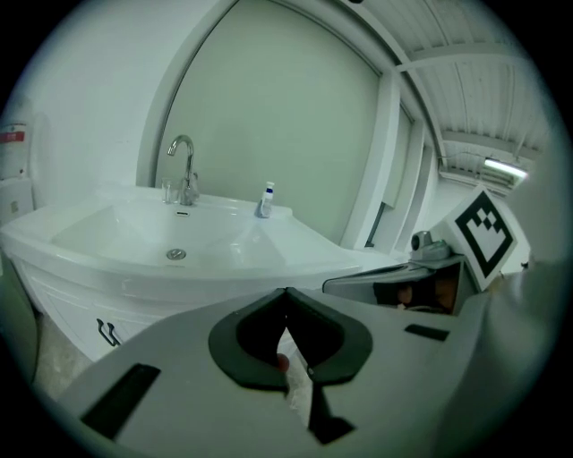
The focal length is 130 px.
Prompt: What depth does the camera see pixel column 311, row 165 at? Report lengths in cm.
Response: 85.6

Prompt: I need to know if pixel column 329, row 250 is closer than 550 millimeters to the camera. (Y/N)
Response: Y.

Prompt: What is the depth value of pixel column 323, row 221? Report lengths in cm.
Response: 107.0

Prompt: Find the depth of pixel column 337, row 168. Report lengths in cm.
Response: 95.2

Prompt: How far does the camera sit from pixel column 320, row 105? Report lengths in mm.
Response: 725

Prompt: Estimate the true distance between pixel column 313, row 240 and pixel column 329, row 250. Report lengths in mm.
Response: 74

